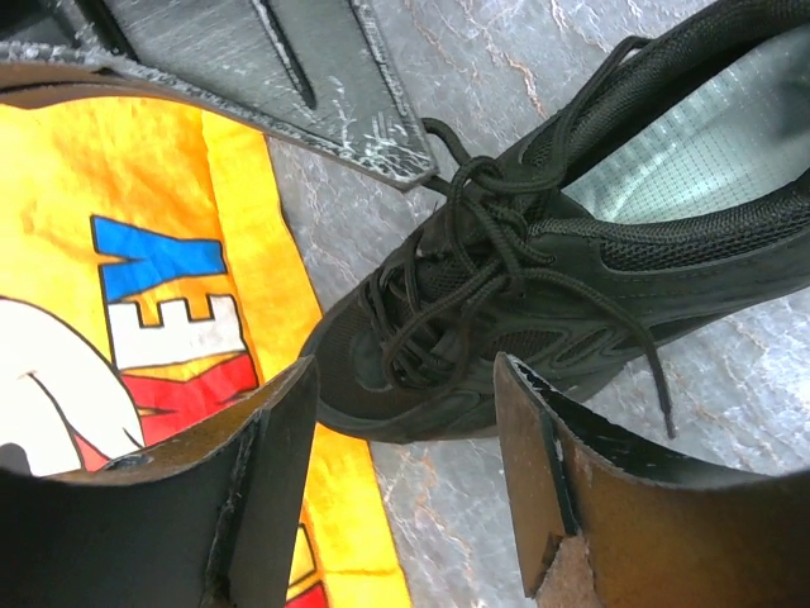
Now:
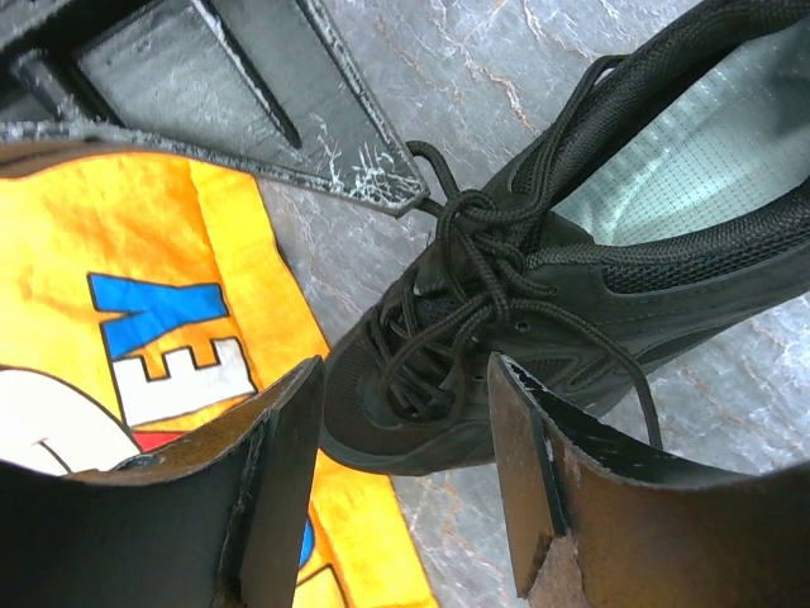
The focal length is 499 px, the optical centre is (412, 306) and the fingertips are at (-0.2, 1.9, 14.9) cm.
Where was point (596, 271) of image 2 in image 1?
[595, 245]
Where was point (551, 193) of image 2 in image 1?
[560, 168]
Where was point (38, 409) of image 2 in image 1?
[32, 342]
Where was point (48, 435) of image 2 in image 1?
[38, 368]
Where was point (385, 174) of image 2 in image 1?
[396, 146]
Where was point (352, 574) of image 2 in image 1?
[323, 536]
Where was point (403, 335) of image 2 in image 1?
[401, 296]
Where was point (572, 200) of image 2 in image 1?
[578, 186]
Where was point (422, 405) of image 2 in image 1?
[411, 369]
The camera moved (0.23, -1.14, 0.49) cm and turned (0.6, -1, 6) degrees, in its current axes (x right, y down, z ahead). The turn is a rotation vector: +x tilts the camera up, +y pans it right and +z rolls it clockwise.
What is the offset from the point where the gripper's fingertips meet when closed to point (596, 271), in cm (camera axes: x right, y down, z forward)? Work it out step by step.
In image 1: (595, 245)
Lens distortion: small
With the camera's turn undone = (595, 245) rotated by (-0.6, 1, -6) degrees = (597, 231)
Parallax in y = 231 - 271 = -40 px
Pixels from centre = 231 - 306 = -75 px
Depth = (focal length × move down - pixels from centre × move ahead) / parallax = (499 × (-1.14) - (-75) × 0.49) / (-40) = (-568.86 - (-36.75)) / (-40) = -532.11 / (-40) = 13.3 cm
Right of the camera = (x - centre x) × depth / focal length = (596 - 412) × 13.3 / 499 = 4.9 cm
Down from the camera = (y - centre y) × depth / focal length = (271 - 306) × 13.3 / 499 = -0.9 cm
Offset = (right, down, depth) - fingertips = (4.9, -0.9, 13.3) - (-0.2, 1.9, 14.9) = (5.1, -2.8, -1.6) cm
Between the fingers? no
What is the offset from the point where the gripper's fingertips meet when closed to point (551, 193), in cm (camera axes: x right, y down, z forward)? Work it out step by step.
In image 1: (560, 168)
Lens distortion: small
With the camera's turn undone = (560, 168) rotated by (-0.6, 1, -6) degrees = (554, 158)
Parallax in y = 158 - 193 = -35 px
Pixels from centre = 158 - 306 = -148 px
Depth = (focal length × move down - pixels from centre × move ahead) / parallax = (499 × (-1.14) - (-148) × 0.49) / (-35) = (-568.86 - (-72.52)) / (-35) = -496.34 / (-35) = 14.2 cm
Right of the camera = (x - centre x) × depth / focal length = (551 - 412) × 14.2 / 499 = 4.0 cm
Down from the camera = (y - centre y) × depth / focal length = (193 - 306) × 14.2 / 499 = -3.2 cm
Offset = (right, down, depth) - fingertips = (4.0, -3.2, 14.2) - (-0.2, 1.9, 14.9) = (4.2, -5.1, -0.7) cm
Between the fingers? no
